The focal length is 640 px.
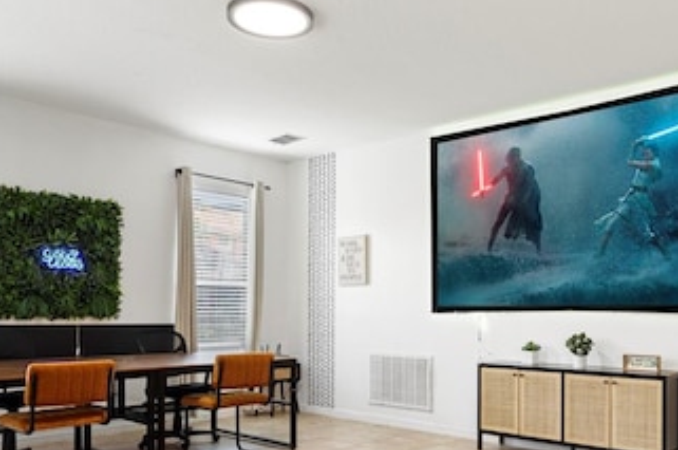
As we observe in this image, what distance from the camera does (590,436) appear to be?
4.39 m

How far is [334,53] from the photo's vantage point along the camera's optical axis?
4.58m

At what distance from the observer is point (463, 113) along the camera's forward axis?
5798mm

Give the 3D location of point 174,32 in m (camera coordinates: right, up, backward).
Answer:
(-0.99, 1.16, -4.38)

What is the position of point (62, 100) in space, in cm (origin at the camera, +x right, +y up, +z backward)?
(-226, 99, -591)

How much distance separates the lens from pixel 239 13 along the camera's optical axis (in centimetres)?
398

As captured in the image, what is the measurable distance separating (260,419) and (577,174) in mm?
4129

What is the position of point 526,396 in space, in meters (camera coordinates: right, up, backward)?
(1.50, -1.36, -4.83)

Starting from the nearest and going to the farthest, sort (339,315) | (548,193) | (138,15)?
(138,15) → (548,193) → (339,315)

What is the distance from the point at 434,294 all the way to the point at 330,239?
1.64m

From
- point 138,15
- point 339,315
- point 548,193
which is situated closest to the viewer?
point 138,15

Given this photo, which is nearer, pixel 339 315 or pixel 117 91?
pixel 117 91

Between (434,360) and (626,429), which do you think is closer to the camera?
(626,429)

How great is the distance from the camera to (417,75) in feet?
16.1

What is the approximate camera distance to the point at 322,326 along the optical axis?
24.1ft

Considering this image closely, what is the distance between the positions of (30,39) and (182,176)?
7.81 ft

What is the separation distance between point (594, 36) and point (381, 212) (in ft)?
10.2

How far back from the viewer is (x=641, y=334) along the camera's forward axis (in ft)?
15.2

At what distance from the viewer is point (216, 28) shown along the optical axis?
4.27 meters

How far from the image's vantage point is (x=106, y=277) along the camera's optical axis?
6257 mm

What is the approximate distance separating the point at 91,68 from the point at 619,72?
3.82 m

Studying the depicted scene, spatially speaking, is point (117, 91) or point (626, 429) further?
point (117, 91)

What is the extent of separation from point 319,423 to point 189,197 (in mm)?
2660
